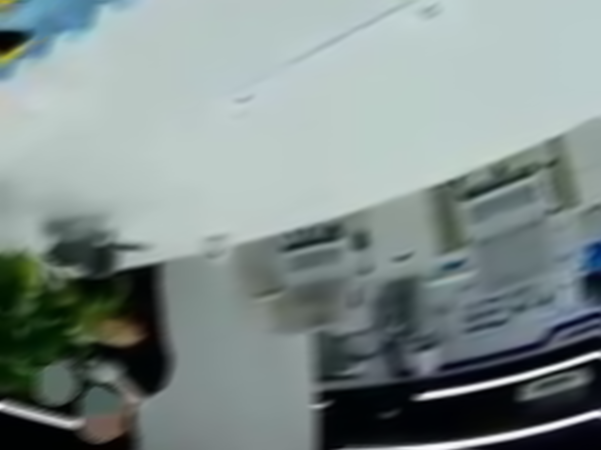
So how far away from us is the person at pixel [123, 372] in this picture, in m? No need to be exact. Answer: 1.4 meters.
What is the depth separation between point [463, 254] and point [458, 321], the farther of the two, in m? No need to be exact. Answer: 3.9 meters.
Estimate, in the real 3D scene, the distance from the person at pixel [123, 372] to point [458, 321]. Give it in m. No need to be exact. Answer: 5.8 meters.
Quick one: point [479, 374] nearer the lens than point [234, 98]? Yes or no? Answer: No.
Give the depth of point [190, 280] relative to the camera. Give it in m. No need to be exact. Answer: 3.1 meters.
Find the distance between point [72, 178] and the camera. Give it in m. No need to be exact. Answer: 0.6 meters.
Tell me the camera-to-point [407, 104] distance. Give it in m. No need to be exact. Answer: 0.5 meters.
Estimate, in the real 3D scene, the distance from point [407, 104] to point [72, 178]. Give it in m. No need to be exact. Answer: 0.4 meters.
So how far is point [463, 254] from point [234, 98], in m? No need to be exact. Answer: 2.3 meters.
